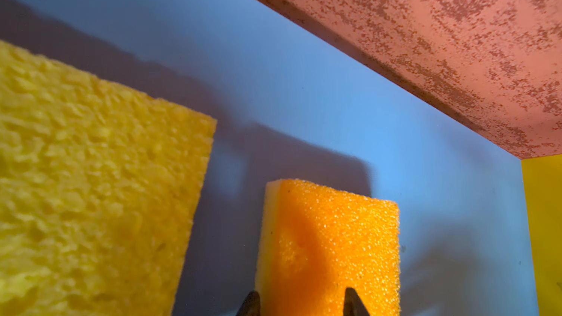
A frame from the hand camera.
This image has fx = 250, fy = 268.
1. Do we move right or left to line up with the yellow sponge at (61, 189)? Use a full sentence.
The yellow sponge at (61, 189) is positioned to the gripper's left.
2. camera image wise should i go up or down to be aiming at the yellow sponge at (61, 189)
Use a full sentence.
In the camera picture, the vertical way to aim at the yellow sponge at (61, 189) is up.
